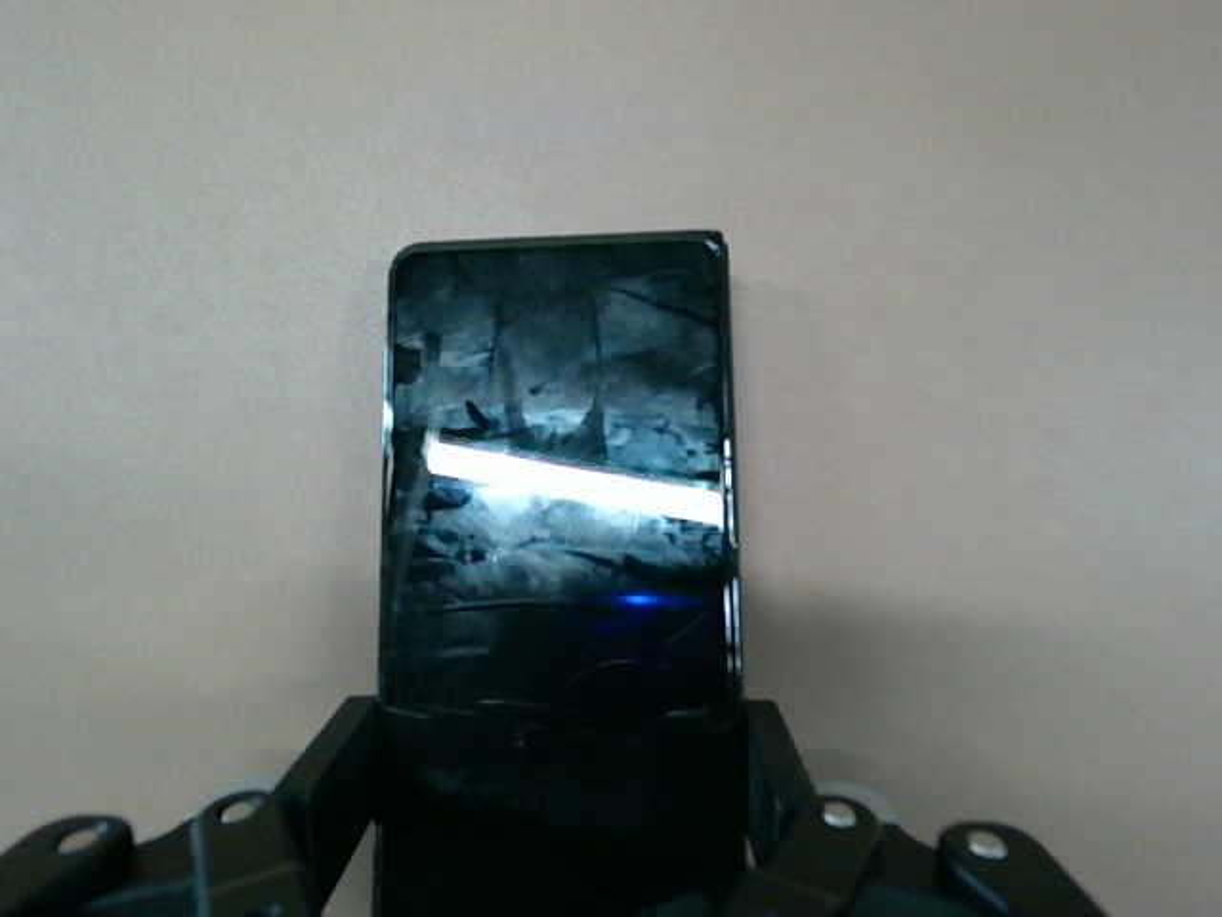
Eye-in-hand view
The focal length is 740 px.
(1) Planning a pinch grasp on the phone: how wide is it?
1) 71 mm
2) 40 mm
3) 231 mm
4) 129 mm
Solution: 1)
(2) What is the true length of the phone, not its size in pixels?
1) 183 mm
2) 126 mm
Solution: 2)
